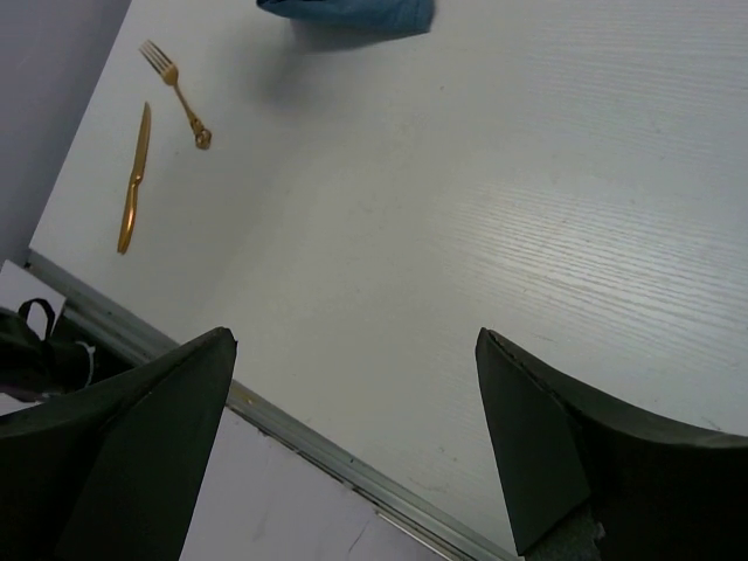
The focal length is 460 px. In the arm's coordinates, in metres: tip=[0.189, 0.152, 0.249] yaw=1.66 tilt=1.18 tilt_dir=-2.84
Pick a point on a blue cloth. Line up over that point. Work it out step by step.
Blue cloth: at (380, 20)
Spot straight below the gripper: (503, 375)
Gap right in the picture ≈ -0.093 m
Gap up in the picture ≈ 0.347 m
Picture right, in the arm's axes = (cos(yaw), sin(yaw)) = (cos(1.66), sin(1.66)) = (-0.089, 0.996)
Picture up, in the arm's axes = (-sin(yaw), cos(yaw)) = (-0.996, -0.089)
Move = gap right × picture right + gap up × picture up = -0.093 × (-0.089, 0.996) + 0.347 × (-0.996, -0.089) = (-0.337, -0.124) m
Target = tip + move = (0.189, 0.152) + (-0.337, -0.124) = (-0.148, 0.028) m
Length of the move = √((-0.337)² + (-0.124)²) = 0.359 m
Lined up to begin with (within 0.02 m)? 0.359 ≥ 0.02, so no
